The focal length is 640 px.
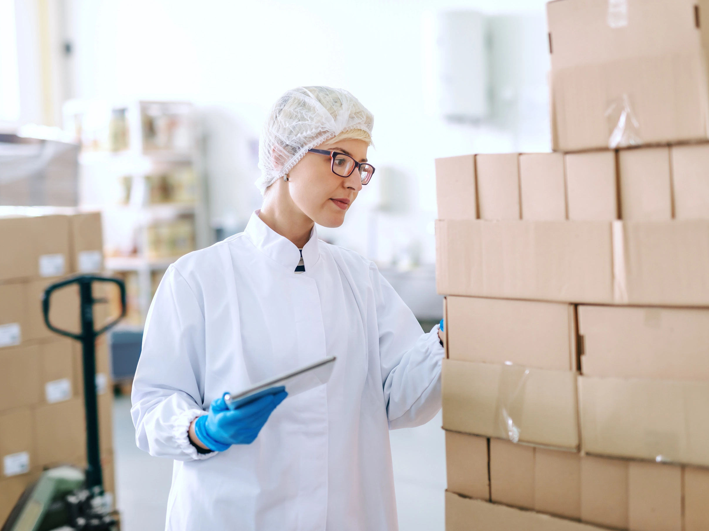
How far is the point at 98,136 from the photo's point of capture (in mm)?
5683

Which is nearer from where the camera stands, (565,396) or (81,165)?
(565,396)

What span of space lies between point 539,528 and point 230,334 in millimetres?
731

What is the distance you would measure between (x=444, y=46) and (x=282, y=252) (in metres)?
2.95

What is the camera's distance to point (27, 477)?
2.62 m

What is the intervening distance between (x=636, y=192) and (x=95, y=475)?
2.12 m

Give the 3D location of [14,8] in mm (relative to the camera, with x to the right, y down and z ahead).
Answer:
(-3254, -2467, 6068)

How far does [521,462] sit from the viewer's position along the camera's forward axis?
1.18 metres

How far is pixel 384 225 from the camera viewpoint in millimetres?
4847

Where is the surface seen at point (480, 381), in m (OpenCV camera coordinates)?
(0.23, 0.22, 1.20)

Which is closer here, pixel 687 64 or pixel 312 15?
pixel 687 64

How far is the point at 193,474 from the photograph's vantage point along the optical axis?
139cm

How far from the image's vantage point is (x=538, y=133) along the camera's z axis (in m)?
4.10

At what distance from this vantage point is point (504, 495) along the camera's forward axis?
1203mm

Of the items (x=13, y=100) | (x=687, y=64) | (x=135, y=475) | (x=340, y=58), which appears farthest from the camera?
(x=13, y=100)

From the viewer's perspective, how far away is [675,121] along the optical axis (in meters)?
1.00

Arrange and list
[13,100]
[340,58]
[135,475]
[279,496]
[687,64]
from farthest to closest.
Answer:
[13,100]
[340,58]
[135,475]
[279,496]
[687,64]

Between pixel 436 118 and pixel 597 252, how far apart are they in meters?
3.55

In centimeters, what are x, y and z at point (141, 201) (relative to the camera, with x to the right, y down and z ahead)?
(-181, -54, 540)

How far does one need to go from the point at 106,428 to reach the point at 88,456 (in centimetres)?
51

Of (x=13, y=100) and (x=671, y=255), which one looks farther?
(x=13, y=100)

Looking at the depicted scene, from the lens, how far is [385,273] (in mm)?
4537

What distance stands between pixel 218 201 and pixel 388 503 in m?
4.64
